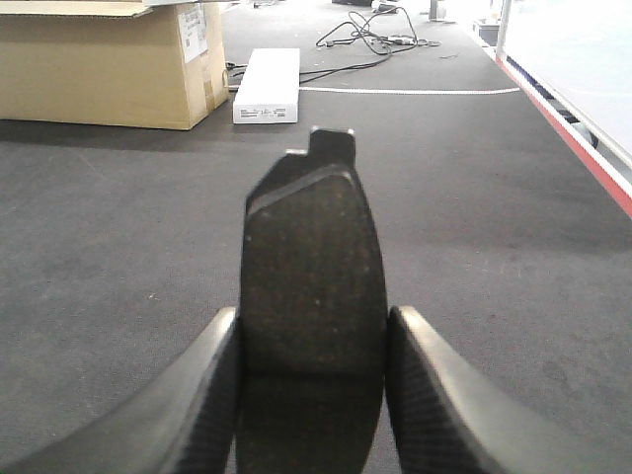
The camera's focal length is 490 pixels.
What depth does the camera see the spot at pixel (462, 48) at (mm)? A rough figure will do. Tell me briefly.
Somewhere near 1709 mm.
Answer this for the image: the spot at pixel (275, 321) closer to the camera than the spot at pixel (247, 26)? Answer yes or no.
yes
Ranking the spot at pixel (596, 172) and the spot at pixel (151, 445) by distance from the camera, which comes out farther? Answer in a sentence.
I think the spot at pixel (596, 172).
Give me the depth of the spot at pixel (33, 421). Report lengths in mm. A rough figure will do. Tell me briefly.
Maybe 409 mm.
How far does the camera sit from the spot at pixel (585, 36) (mm)? A rough figure will do. Tell me briefly.
Somewhere near 1032 mm.
What's the spatial distance between the spot at pixel (596, 172) and the spot at pixel (585, 36) (mm)? A rough figure will do. Answer in a sentence.
I get 387 mm.
